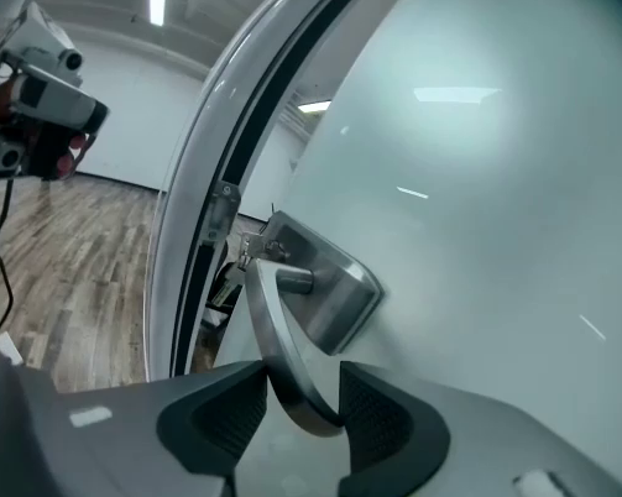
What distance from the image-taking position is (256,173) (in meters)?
4.557

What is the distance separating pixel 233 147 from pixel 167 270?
0.157 meters

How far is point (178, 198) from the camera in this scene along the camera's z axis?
0.167m

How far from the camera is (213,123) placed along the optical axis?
0.153 metres

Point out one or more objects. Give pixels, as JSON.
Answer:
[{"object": "lever", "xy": [277, 343]}]

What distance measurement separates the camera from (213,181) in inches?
7.04

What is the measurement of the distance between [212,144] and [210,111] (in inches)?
1.28

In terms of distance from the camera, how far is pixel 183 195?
0.551 ft

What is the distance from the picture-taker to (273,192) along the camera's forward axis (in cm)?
502.6

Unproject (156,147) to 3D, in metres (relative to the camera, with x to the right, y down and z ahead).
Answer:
(-3.063, -2.138, 2.925)

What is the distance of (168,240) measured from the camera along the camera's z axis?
177 mm

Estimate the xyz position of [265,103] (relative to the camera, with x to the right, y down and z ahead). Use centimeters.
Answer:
(-4.6, -15.4, 17.1)

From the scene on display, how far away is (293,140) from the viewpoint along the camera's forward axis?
4.813m
